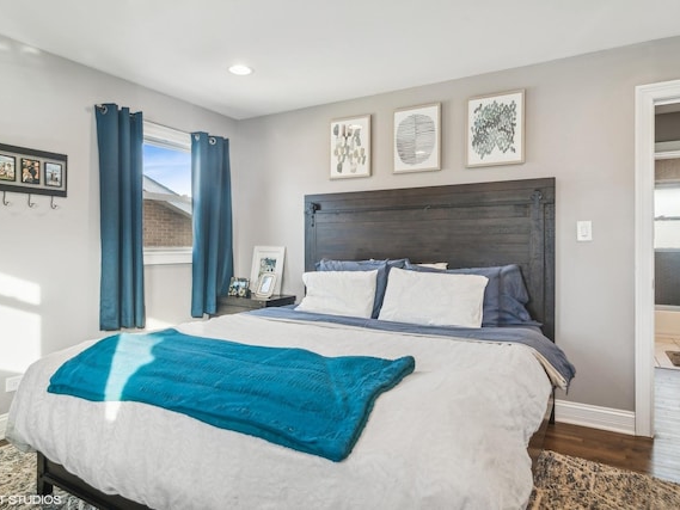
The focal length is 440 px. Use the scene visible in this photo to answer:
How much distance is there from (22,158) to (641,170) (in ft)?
12.9

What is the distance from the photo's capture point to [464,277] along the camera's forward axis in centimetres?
287

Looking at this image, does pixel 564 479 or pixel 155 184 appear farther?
pixel 155 184

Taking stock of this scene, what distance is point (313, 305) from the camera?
10.7 ft

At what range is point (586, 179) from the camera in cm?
296

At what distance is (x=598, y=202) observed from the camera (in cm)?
292

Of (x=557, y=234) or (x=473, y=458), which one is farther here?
(x=557, y=234)

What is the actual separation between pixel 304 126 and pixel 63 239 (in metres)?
2.17

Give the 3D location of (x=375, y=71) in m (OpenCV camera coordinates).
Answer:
(0.26, -1.35, 3.23)

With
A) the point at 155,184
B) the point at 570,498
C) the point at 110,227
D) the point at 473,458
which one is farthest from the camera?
the point at 155,184

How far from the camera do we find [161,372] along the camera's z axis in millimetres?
1674

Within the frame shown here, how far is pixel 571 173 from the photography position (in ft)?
9.84

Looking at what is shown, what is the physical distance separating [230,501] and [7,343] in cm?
230

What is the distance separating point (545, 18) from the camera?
2.49 m

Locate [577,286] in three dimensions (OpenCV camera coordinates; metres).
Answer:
(1.63, 0.21, 2.99)

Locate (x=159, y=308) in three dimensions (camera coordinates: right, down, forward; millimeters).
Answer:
(-1520, 453, 3726)

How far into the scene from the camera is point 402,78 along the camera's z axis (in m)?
3.37

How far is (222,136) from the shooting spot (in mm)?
4331

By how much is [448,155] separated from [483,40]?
90 cm

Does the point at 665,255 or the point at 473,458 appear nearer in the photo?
the point at 473,458

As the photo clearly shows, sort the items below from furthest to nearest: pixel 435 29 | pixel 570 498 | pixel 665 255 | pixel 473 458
pixel 665 255 > pixel 435 29 > pixel 570 498 > pixel 473 458

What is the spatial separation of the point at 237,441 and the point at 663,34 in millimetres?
3278

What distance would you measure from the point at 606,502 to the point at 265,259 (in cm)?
315
